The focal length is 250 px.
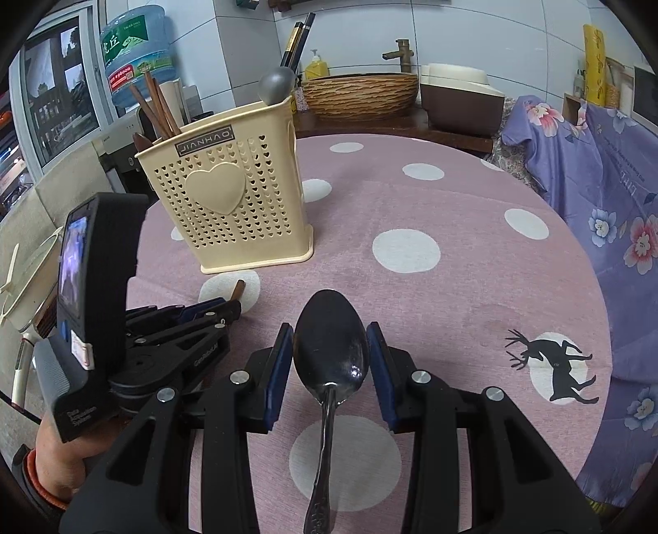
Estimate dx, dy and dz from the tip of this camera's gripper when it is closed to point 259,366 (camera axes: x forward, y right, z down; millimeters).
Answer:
(-39, -28, 2)

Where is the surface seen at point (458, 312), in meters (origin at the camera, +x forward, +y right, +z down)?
(0.190, 0.108, 0.039)

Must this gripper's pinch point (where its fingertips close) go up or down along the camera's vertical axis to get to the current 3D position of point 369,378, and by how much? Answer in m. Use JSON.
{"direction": "down", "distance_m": 0.043}

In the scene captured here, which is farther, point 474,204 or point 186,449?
point 474,204

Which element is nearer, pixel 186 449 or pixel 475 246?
pixel 186 449

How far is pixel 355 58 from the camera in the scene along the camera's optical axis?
783mm

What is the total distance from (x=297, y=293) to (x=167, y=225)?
0.307 metres

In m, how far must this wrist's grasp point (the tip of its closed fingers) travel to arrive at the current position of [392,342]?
0.073

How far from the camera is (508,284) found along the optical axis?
0.654 ft

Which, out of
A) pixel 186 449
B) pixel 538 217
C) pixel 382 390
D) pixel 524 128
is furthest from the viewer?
pixel 524 128

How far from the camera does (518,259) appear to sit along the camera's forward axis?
0.218 m

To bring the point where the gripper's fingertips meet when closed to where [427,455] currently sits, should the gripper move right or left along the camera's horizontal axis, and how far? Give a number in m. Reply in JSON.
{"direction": "right", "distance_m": 0.023}

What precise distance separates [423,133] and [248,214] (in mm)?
545

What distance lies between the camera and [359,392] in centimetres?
15.8

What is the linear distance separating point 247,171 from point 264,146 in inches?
1.00

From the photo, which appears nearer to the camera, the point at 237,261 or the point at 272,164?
the point at 272,164

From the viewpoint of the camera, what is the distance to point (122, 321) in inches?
3.31

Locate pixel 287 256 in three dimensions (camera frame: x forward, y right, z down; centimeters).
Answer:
(25.6, -4.3, -0.9)

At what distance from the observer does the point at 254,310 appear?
8.67 inches

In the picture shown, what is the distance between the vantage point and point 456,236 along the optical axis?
25.6 cm

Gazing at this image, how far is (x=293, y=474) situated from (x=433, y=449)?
0.402ft

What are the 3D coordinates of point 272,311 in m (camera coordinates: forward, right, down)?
(0.216, -0.050, 0.041)

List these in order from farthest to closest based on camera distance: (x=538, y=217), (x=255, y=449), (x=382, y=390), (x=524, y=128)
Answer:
1. (x=524, y=128)
2. (x=538, y=217)
3. (x=255, y=449)
4. (x=382, y=390)

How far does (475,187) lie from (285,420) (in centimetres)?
38.3

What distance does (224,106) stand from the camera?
0.707 m

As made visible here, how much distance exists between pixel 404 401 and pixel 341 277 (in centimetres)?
17.0

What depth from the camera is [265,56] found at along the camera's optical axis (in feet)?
2.436
